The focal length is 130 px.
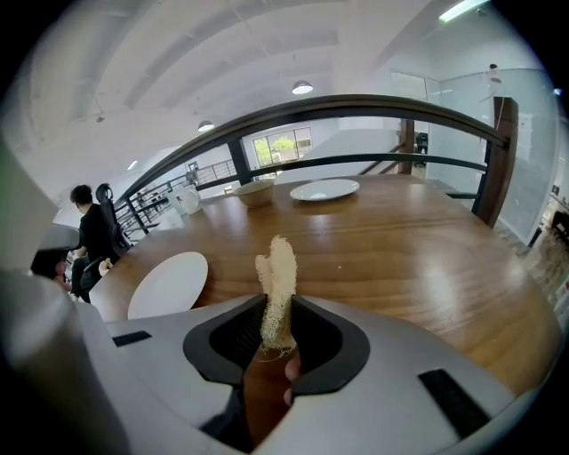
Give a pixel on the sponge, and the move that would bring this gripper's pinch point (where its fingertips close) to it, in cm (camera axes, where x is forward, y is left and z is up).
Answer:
[277,275], offset (0.2, -0.3, 1.5)

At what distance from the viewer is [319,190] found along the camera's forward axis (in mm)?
336

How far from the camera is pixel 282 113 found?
15.54 inches

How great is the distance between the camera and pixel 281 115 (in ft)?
1.319

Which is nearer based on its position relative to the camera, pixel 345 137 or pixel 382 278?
pixel 382 278

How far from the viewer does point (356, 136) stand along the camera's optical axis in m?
1.482

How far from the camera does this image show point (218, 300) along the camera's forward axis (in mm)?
136

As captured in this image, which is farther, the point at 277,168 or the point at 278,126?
the point at 277,168

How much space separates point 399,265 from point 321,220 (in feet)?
0.449

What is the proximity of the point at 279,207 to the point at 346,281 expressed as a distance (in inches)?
8.80

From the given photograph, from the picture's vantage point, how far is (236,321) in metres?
0.067

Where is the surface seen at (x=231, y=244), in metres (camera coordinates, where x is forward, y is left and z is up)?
(0.225, 0.089, -0.027)

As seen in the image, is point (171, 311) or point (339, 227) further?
point (339, 227)

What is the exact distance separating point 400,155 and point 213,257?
72.3 cm

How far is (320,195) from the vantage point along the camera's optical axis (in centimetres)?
31.7

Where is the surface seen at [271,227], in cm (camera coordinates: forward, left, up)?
(24.6, 2.1, 0.4)

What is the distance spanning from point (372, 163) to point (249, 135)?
6.160 feet

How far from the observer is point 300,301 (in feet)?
0.285
